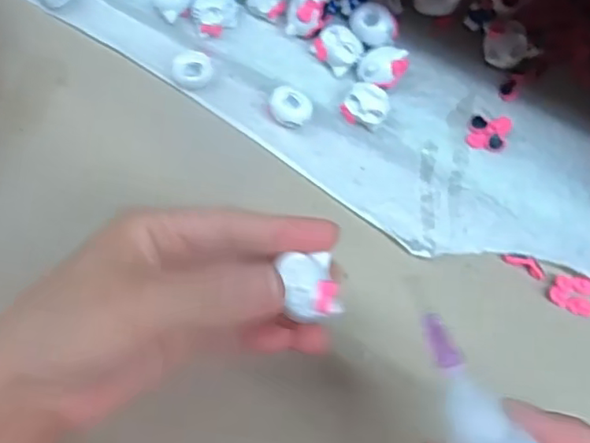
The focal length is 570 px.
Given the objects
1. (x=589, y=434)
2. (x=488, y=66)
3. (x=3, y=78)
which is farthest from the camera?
(x=488, y=66)

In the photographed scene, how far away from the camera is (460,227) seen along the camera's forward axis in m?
0.349

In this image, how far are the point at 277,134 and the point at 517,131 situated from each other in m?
0.135

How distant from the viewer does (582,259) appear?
13.65 inches

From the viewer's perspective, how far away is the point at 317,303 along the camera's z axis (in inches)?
8.61

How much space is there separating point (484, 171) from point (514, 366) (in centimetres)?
11.0

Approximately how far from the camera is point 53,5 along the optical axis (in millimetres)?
336

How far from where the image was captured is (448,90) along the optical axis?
0.356 meters

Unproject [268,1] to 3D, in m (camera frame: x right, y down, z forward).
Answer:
(-0.017, -0.127, 0.335)

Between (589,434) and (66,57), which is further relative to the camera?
(66,57)

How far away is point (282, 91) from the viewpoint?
0.334 m

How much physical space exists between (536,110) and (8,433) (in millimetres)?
324

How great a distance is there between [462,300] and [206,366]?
0.154 metres

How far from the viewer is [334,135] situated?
1.143 feet

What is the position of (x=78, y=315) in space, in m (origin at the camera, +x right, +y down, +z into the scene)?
(-0.077, 0.033, 0.194)

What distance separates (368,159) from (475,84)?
7.5 centimetres

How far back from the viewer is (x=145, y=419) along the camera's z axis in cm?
28.2

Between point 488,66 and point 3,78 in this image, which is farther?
point 488,66

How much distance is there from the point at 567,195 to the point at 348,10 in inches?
6.33

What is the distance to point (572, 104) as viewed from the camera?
365mm

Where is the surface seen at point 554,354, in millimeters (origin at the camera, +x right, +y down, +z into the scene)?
(138, 73, 344)

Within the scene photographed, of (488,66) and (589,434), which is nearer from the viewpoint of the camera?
(589,434)

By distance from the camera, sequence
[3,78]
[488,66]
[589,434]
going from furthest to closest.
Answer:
[488,66], [3,78], [589,434]
